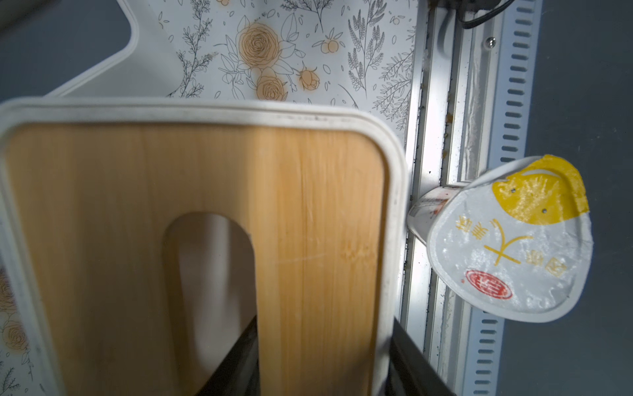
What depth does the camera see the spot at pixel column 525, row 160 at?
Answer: 131 mm.
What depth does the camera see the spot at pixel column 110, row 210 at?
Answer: 69 mm.
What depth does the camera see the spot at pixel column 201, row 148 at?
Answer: 65 mm.
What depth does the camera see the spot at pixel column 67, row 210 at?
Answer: 67 mm.
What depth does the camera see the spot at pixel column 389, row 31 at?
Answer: 220 mm.
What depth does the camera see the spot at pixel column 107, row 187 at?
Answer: 67 mm.
